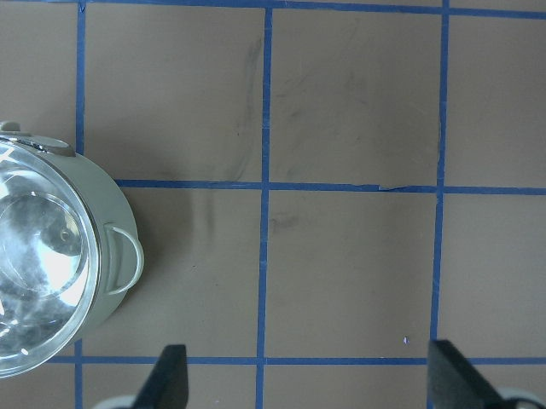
Would the lid at pixel column 48, row 240 survive a crop that discards the left half of the image?
no
Camera's-eye view: which sideways move, left or right, would risk hitting the lid at pixel column 48, row 240?
left
Ignoring the half of the frame that the part of the pot at pixel column 72, row 256 is missing from, which half remains to look at, left or right?
left
Which border of the image, right or left, is nearer to the pot at pixel column 72, row 256?
left
